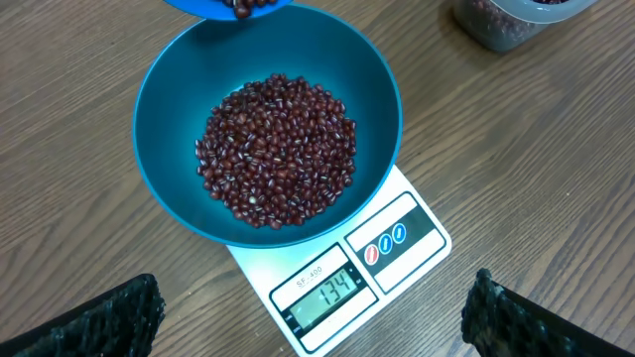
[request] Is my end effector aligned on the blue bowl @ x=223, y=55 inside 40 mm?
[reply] no
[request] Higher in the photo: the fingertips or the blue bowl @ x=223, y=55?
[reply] the blue bowl @ x=223, y=55
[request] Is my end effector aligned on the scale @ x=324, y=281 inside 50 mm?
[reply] no
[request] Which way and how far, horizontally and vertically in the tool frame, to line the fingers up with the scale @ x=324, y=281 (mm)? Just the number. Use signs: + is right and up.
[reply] (6, -111)
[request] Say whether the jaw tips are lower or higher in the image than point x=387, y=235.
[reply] lower
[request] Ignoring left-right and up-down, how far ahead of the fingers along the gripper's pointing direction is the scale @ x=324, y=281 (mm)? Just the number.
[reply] 121
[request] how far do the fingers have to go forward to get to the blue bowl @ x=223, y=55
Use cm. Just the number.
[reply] 19.1
